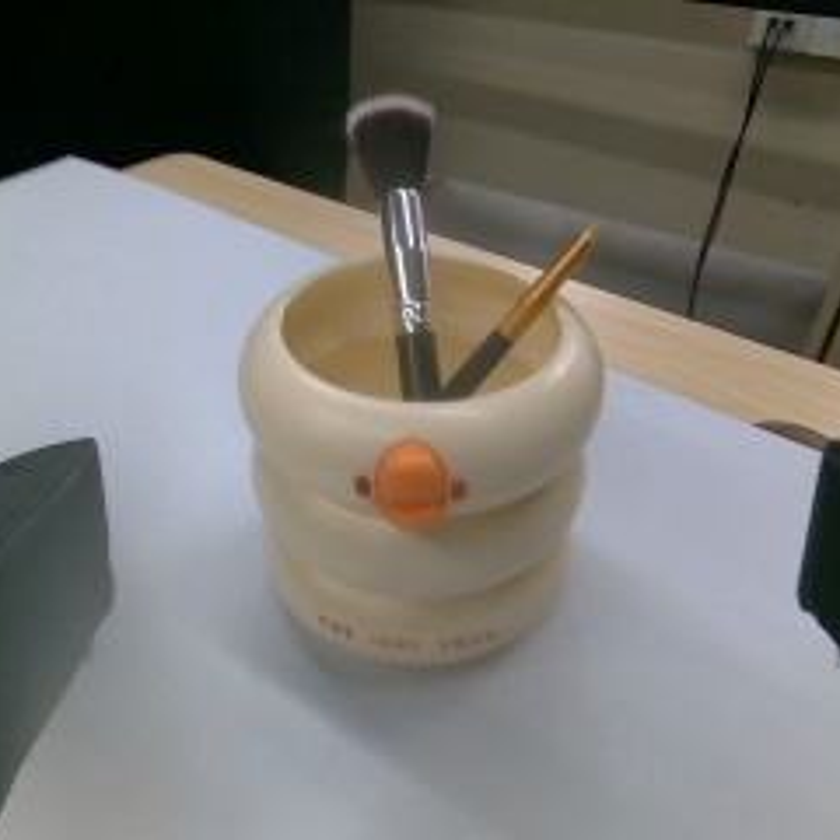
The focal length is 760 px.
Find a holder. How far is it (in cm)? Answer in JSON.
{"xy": [421, 509], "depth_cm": 18.1}
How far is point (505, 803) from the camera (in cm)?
20.5
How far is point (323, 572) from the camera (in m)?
0.221
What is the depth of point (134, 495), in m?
0.299
